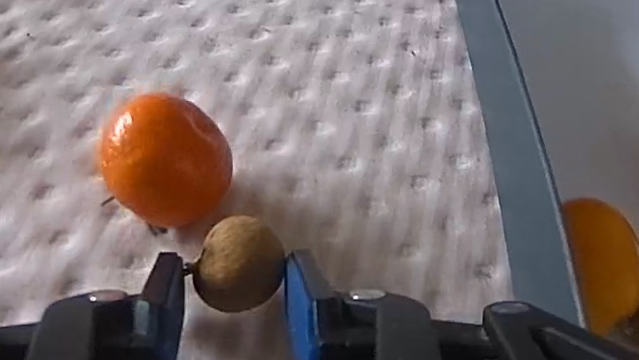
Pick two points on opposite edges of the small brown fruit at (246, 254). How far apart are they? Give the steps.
Physical span ≈ 2.2 cm
Edge pixels: (218, 310), (263, 221)
Span in the image = sqrt((263 - 218)^2 + (310 - 221)^2) = 100 px
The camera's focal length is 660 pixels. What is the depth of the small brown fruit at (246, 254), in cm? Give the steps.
Depth = focal length * physical span / span in the image = 660 * 2.2 / 100 = 14.5 cm
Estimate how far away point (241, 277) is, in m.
0.135
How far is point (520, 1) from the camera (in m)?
0.290
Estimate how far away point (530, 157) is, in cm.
17.1
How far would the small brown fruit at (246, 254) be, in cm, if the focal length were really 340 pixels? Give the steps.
Depth = focal length * physical span / span in the image = 340 * 2.2 / 100 = 7.5 cm
